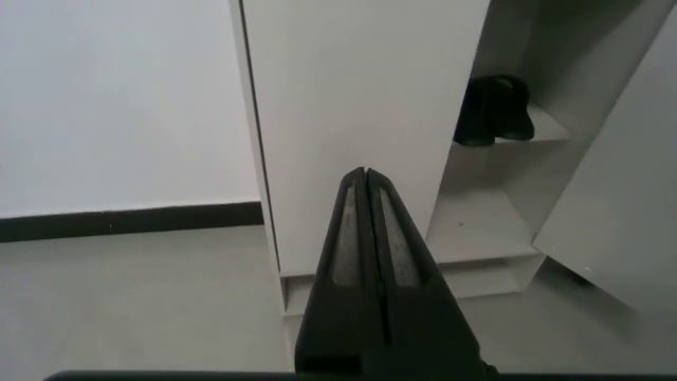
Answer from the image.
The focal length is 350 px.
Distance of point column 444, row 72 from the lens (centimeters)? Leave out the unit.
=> 37.7
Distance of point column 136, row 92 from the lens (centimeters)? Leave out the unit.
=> 61.8
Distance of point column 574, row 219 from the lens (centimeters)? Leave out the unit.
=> 55.6
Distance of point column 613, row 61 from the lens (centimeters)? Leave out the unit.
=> 47.0
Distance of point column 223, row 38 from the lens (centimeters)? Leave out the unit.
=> 57.9
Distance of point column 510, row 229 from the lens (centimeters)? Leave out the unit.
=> 67.6
